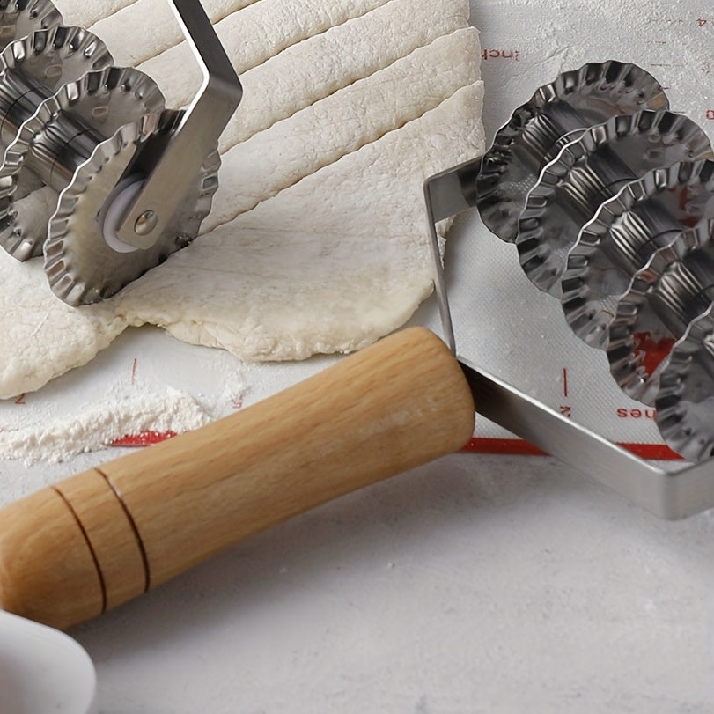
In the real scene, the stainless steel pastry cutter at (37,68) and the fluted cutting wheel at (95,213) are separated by 5.1 cm, point to point.
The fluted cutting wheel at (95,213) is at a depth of 51.1 cm.
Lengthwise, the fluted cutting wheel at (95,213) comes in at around 5.4 cm.
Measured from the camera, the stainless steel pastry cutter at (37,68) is 54.3 cm away.
